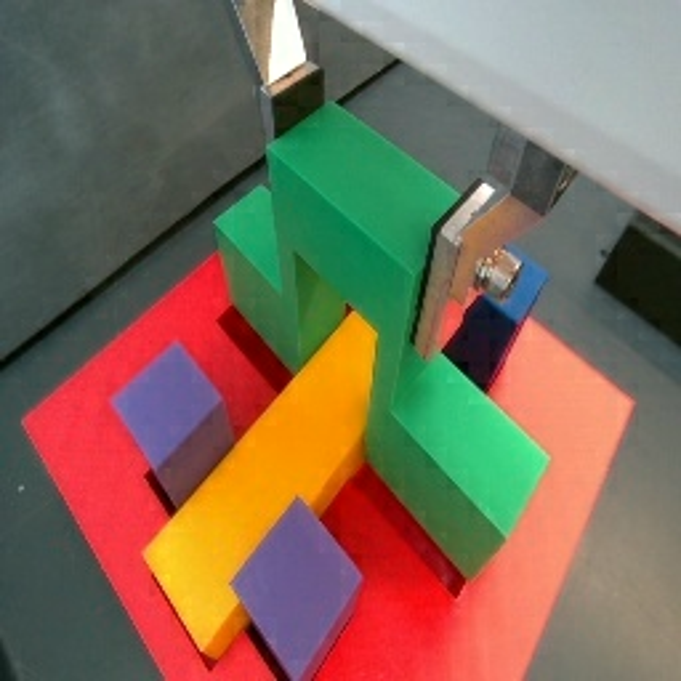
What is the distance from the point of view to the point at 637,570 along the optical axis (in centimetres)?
24.0

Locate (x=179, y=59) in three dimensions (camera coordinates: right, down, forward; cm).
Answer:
(-12.5, -17.3, 33.7)

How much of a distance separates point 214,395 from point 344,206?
0.072 meters

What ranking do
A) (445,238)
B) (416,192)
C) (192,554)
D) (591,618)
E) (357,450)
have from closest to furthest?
1. (445,238)
2. (416,192)
3. (192,554)
4. (357,450)
5. (591,618)

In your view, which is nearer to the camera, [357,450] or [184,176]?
[357,450]

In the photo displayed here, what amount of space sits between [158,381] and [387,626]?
4.73 inches

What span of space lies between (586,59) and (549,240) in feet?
1.128

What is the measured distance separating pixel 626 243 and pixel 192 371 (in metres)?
0.316

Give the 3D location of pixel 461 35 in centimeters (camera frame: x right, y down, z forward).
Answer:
(2.1, -3.7, 6.6)

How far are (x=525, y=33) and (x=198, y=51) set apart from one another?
13.83 inches

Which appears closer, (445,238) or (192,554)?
(445,238)

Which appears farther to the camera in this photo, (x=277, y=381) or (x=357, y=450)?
(x=277, y=381)

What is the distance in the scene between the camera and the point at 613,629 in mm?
226

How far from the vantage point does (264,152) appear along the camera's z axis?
1.250 feet

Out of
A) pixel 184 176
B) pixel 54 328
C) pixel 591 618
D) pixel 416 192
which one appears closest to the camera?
pixel 416 192

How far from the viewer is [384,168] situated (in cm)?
14.0

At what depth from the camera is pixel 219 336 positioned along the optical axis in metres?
0.236

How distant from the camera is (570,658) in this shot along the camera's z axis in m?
0.219

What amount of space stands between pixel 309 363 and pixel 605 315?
10.19 inches

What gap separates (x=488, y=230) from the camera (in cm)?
10.4

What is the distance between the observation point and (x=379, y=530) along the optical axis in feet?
0.632

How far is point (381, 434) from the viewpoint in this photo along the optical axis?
18.1 cm

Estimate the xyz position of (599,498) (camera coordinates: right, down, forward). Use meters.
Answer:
(0.167, 0.073, 0.258)
